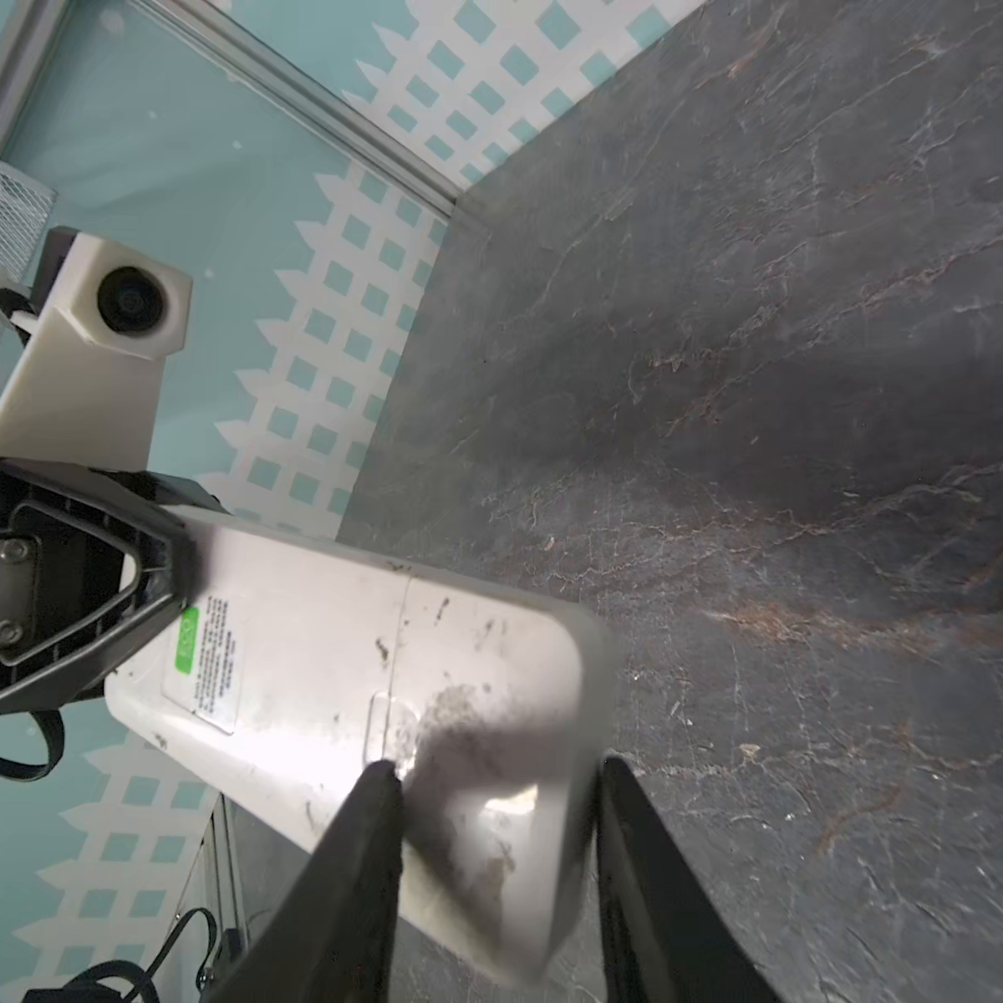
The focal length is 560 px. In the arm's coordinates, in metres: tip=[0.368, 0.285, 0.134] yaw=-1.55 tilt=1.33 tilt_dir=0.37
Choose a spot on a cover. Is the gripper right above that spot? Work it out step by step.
Cover: at (491, 660)
Where the gripper would land: (493, 800)
Error right in the picture ≈ 0.014 m
Error up in the picture ≈ 0.016 m
Picture right, in the arm's axes = (cos(yaw), sin(yaw)) = (cos(-1.55), sin(-1.55)) = (0.021, -1.000)
Picture up, in the arm's axes = (-sin(yaw), cos(yaw)) = (1.000, 0.021)
Move = error right · picture right + error up · picture up = 0.014 · (0.021, -1.000) + 0.016 · (1.000, 0.021) = (0.016, -0.014) m
Target = tip + move = (0.368, 0.285) + (0.016, -0.014) = (0.384, 0.271) m
Length of the move = √(0.016² + (-0.014)²) = 0.021 m
Lined up (within 0.02 m)? 0.021 ≥ 0.02, so no
